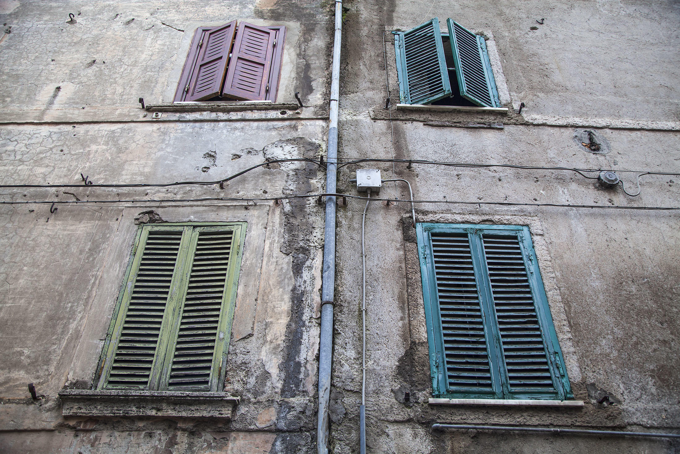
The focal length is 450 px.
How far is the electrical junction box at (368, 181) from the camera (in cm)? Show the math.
Opposite edges: (356, 180), (381, 180)
Physical size ≈ 28.2 cm
Size in pixels = 381 - 356 = 25 px
Depth = focal length * physical size / size in pixels = 450 * 28.2 / 25 = 507.6 cm
